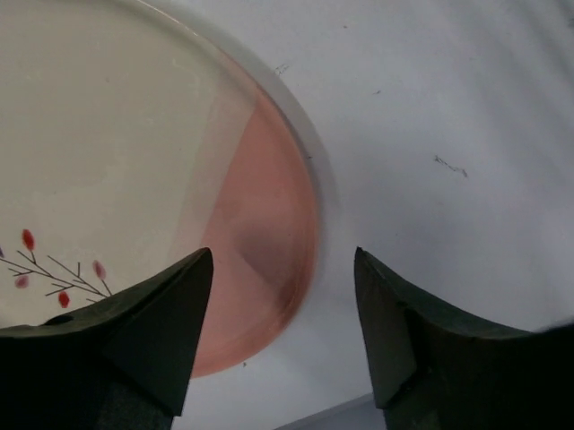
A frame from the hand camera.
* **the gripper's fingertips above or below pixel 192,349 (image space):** above
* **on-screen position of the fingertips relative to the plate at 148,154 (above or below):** below
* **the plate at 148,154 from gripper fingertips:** 3 inches
